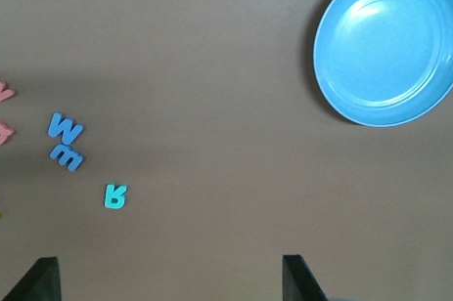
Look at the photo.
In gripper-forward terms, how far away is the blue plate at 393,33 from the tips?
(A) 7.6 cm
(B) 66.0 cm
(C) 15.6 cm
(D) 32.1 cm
(D) 32.1 cm
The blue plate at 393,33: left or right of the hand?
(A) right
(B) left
(A) right
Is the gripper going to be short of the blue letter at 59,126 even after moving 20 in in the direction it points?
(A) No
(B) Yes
(A) No
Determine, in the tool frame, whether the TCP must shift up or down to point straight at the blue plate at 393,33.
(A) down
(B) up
(B) up
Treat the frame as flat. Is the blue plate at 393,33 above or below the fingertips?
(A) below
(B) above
(B) above
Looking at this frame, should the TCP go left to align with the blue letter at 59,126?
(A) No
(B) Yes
(B) Yes
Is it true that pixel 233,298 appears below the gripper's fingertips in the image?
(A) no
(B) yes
(B) yes
